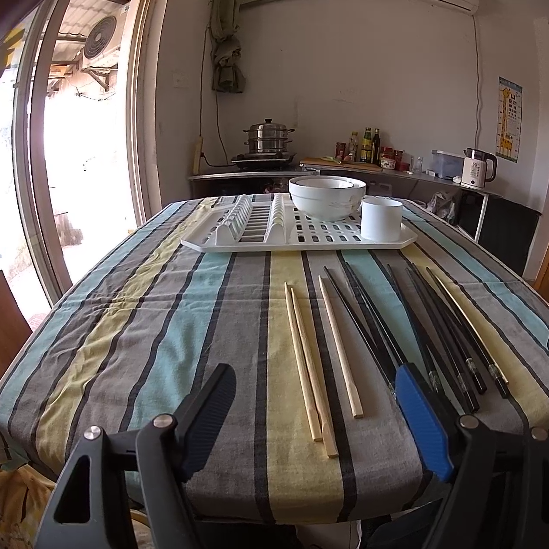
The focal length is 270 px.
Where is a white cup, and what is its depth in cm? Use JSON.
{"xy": [382, 214], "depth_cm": 38.6}
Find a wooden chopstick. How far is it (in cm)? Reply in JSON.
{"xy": [309, 404], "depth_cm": 17.0}
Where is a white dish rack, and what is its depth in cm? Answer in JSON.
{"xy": [249, 225], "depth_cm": 47.6}
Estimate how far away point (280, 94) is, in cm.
139.6
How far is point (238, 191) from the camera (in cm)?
143.3
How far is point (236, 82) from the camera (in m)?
1.315
